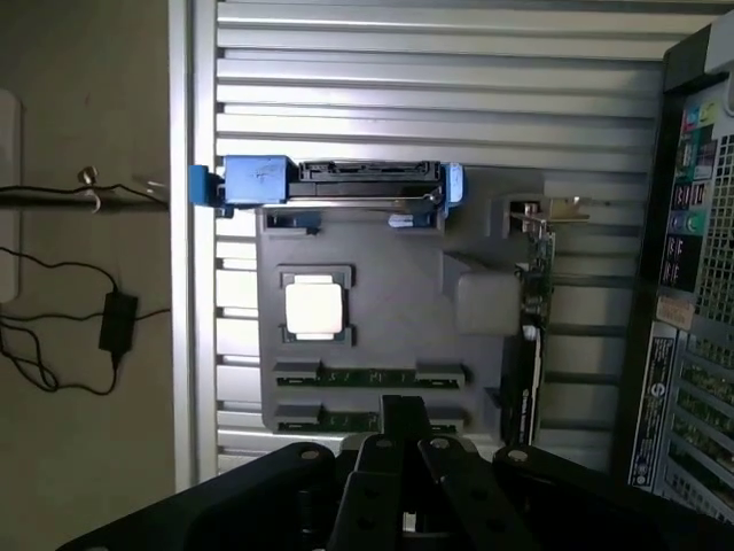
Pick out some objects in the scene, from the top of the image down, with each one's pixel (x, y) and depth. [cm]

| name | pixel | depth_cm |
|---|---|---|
| black plastic part | [424, 170] | 19.0 |
| black plastic part | [407, 189] | 19.1 |
| black plastic part | [120, 309] | 125.6 |
| black power adapter | [119, 312] | 125.8 |
| green expansion card | [291, 373] | 33.6 |
| black plastic part | [515, 397] | 28.5 |
| green expansion card | [288, 418] | 34.2 |

